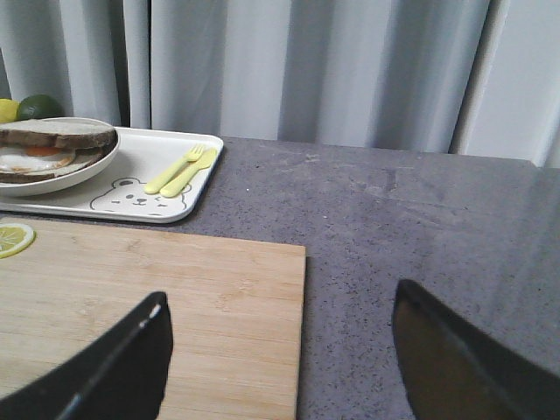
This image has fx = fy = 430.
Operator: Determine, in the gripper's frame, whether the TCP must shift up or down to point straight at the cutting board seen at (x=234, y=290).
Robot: Down.
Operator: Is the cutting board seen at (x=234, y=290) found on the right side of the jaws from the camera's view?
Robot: No.
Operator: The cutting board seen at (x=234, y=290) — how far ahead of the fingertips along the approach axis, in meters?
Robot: 0.23m.
